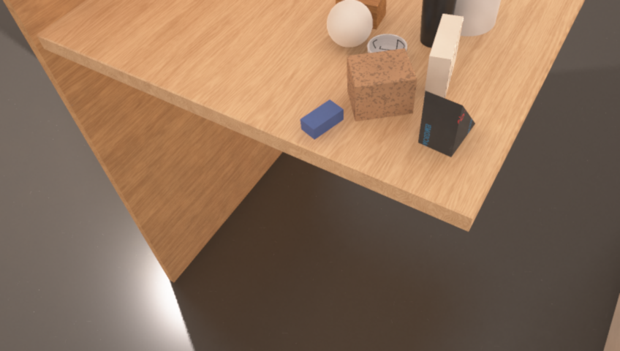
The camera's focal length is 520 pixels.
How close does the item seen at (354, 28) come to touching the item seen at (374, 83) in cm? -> 7.1 cm
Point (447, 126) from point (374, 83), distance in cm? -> 10.3 cm
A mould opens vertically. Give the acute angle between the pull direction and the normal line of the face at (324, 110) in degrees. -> 0°
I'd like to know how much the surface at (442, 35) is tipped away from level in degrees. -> 0°
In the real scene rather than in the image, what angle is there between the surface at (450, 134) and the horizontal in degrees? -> 90°
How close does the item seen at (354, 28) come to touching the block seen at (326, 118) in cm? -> 11.3 cm
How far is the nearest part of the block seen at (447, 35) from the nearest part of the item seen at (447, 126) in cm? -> 1.6 cm
